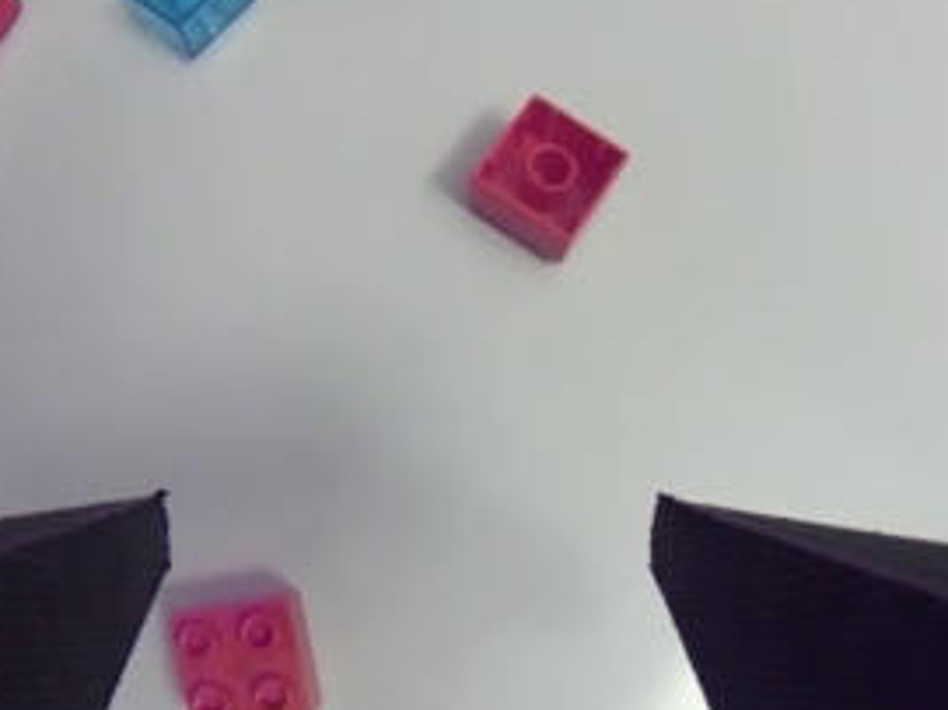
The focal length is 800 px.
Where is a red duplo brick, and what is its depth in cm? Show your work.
Position in the image: (540, 180)
Edges: (495, 145), (591, 209)
Size in pixels = √((591 - 495)² + (209 - 145)²) = 115 px
Physical size ≈ 3.2 cm
Depth = focal length × physical size / size in pixels = 800 × 3.2 / 115 = 22.3 cm
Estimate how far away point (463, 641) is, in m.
0.198
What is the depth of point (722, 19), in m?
0.243
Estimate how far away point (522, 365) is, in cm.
21.6
